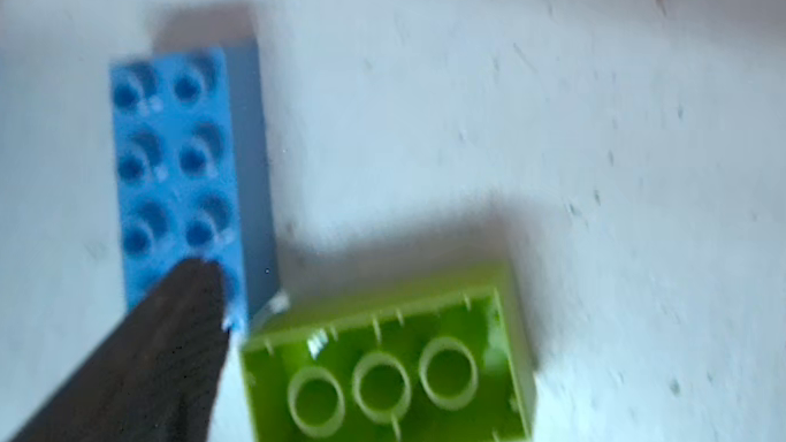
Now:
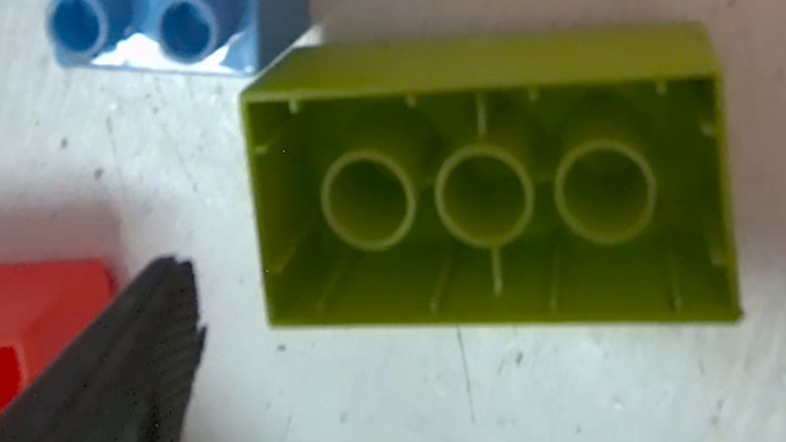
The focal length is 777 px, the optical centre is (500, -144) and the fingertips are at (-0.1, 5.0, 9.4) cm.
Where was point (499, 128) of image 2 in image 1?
[389, 343]
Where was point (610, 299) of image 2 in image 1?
[458, 441]
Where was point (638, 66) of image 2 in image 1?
[458, 291]
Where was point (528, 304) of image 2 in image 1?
out of view
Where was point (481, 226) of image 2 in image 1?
[383, 407]
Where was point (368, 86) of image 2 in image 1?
[311, 327]
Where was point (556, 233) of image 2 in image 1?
[425, 405]
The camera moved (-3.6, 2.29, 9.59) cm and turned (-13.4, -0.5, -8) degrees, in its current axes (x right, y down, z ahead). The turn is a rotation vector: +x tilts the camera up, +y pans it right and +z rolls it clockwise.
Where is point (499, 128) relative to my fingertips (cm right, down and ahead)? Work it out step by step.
Match in image 1: (389, 343)
Lens distortion: small
With the camera's turn undone = (389, 343) rotated by (13.4, 0.5, 8) degrees = (359, 102)
Parallax in x = 359 - 499 = -140 px
Pixels from centre = 359 - 500 = -141 px
Depth = (focal length · move right - pixels from centre · move ahead) / parallax = (777 · (-3.6) - (-141) · 9.59) / (-140) = (-2797.2 - (-1352.19)) / (-140) = -1445.01 / (-140) = 10.3 cm
Right of the camera ≈ 0.0 cm
Down from the camera ≈ 3.4 cm
Offset = (right, down, depth) - fingertips = (0.0, 3.4, 10.3) - (-0.1, 5.0, 9.4) = (0.1, -1.6, 0.9) cm
Between the fingers? no
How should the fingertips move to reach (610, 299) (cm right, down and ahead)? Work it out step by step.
Match in image 1: (458, 441)
Lens distortion: small
With the camera's turn undone = (458, 441) rotated by (13.4, 0.5, 8) degrees = (411, 186)
Parallax in x = 411 - 610 = -199 px
Pixels from centre = 411 - 500 = -89 px
Depth = (focal length · move right - pixels from centre · move ahead) / parallax = (777 · (-3.6) - (-89) · 9.59) / (-199) = (-2797.2 - (-853.51)) / (-199) = -1943.69 / (-199) = 9.8 cm
Right of the camera ≈ 1.4 cm
Down from the camera ≈ 5.3 cm
Offset = (right, down, depth) - fingertips = (1.4, 5.3, 9.8) - (-0.1, 5.0, 9.4) = (1.5, 0.3, 0.4) cm
Between the fingers? yes
